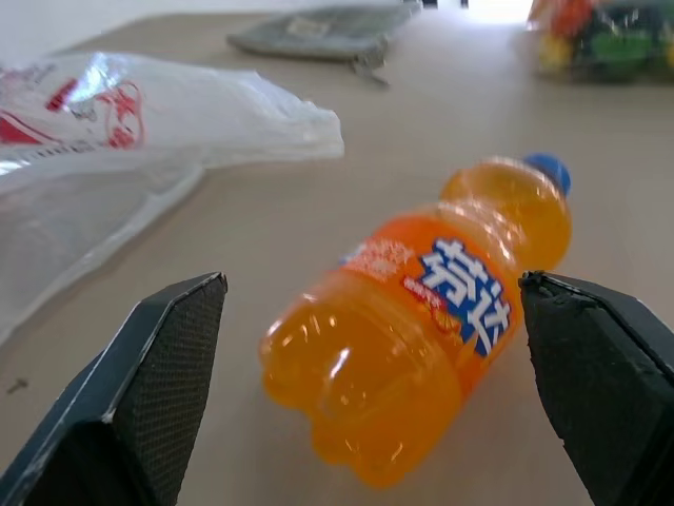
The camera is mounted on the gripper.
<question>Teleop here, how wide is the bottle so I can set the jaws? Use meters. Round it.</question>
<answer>About 0.05 m.</answer>
